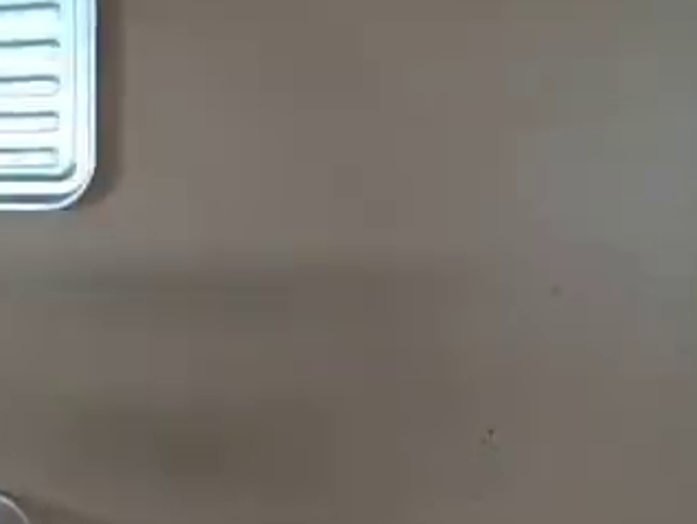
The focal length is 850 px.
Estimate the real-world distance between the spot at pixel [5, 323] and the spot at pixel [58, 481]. 9.8 centimeters
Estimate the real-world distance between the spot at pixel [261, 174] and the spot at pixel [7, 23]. 17.1 centimeters
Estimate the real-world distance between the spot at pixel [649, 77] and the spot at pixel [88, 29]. 28.7 centimeters
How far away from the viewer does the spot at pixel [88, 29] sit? 45.6 centimeters
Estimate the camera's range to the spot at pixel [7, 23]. 46.7 centimeters
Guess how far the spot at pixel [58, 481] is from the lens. 47.6 centimeters
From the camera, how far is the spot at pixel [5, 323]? 47.7 centimeters
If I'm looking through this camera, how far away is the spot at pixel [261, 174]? 45.1 centimeters
